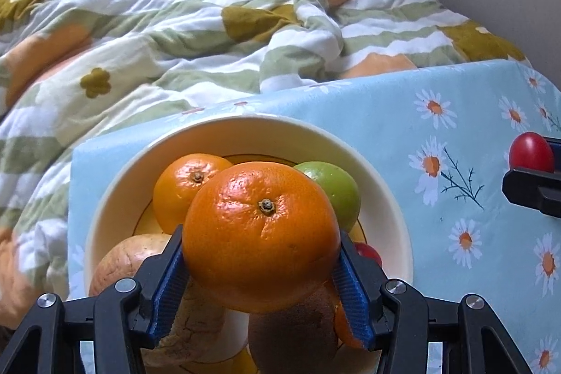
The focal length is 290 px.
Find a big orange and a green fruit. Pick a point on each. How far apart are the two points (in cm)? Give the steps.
Big orange: pixel (180, 181), depth ≈ 15.1 cm
Green fruit: pixel (342, 189), depth ≈ 15.2 cm
Difference in the image plane ≈ 8.8 cm
Depth difference = 15.2 - 15.1 = 0.1 cm
Distance = sqrt(difference in the image plane^2 + depth difference^2) = sqrt(8.8^2 + 0.1^2) = 8.8 cm
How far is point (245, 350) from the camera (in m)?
0.14
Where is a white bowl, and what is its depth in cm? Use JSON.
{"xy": [288, 139], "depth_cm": 20.1}
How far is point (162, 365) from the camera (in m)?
0.10
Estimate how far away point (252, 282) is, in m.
0.08
